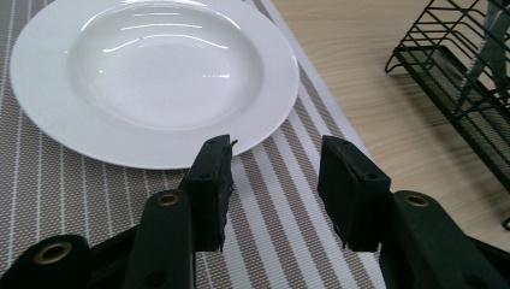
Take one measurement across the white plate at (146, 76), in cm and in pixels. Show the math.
True size ≈ 19.5 cm
Edge pixels: (13, 84), (297, 84)
Size in pixels = 297 - 13 = 284 px
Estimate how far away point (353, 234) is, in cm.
7.8
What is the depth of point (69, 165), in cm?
17.8
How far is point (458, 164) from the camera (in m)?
0.25
